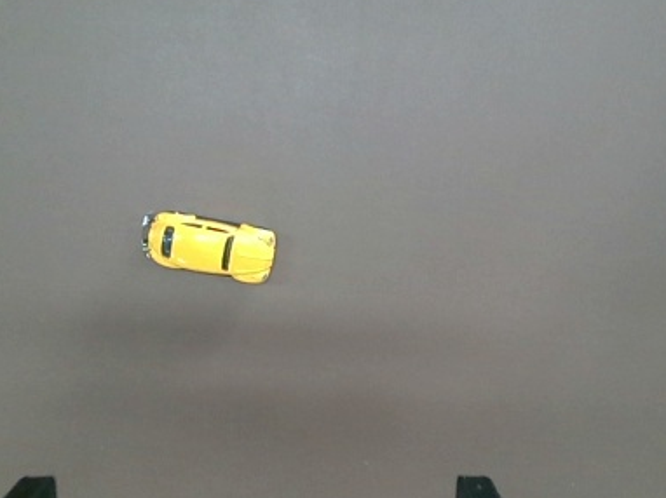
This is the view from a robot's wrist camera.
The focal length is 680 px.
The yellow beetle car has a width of 2 inches.
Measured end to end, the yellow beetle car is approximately 4 inches.
